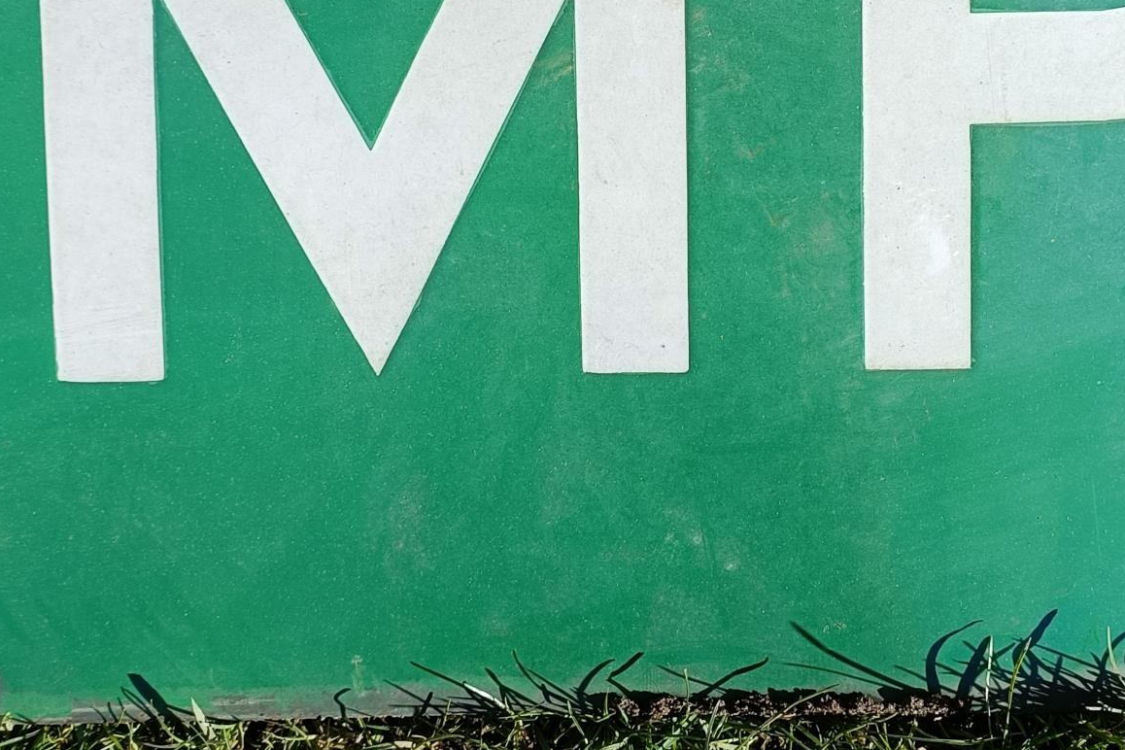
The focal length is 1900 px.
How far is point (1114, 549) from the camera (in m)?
0.84
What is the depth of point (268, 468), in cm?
84.1
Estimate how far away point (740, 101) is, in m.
0.83
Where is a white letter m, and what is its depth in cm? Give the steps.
Pixel: (289, 100)
Edges: (42, 61), (683, 61)
Span in pixels = 683 - 42 = 641 px
Physical span ≈ 28.0 cm
Distance from the camera = focal length · physical span / span in pixels = 1900 · 28.0 / 641 = 83.0 cm
